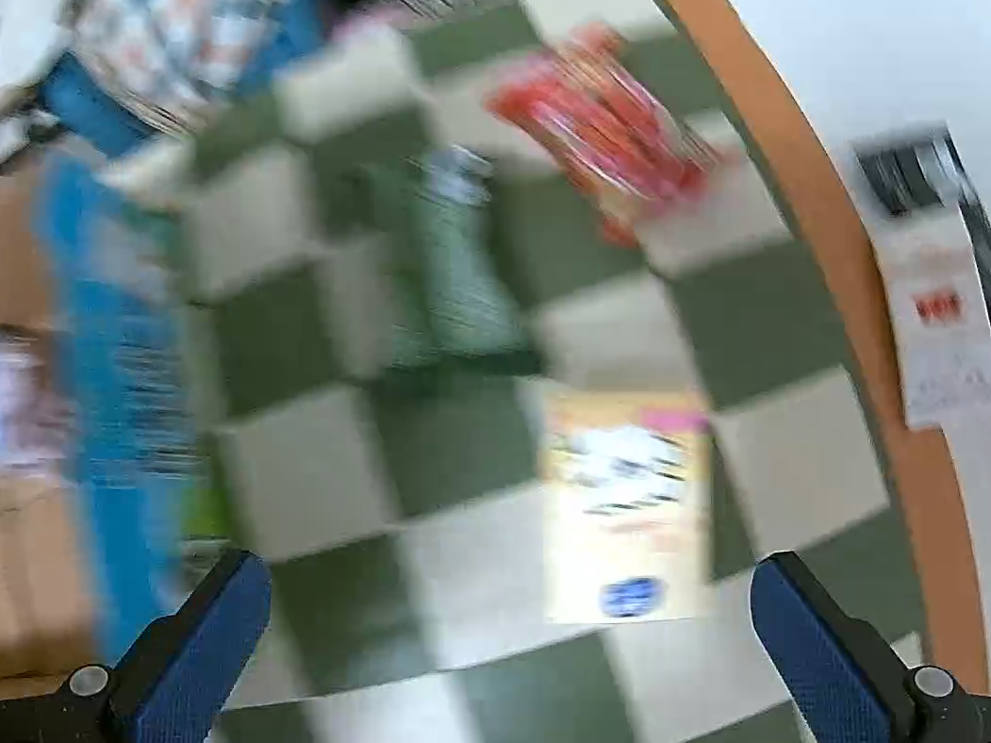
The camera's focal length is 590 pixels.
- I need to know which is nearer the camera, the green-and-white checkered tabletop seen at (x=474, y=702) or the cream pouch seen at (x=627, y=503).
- That would be the cream pouch.
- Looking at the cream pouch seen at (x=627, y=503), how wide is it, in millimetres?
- Probably around 66 millimetres.
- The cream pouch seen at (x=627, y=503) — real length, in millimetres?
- 93 millimetres end to end.
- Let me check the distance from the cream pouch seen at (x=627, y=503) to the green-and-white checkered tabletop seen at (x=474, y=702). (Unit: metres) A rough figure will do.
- Best guess: 0.13 metres.
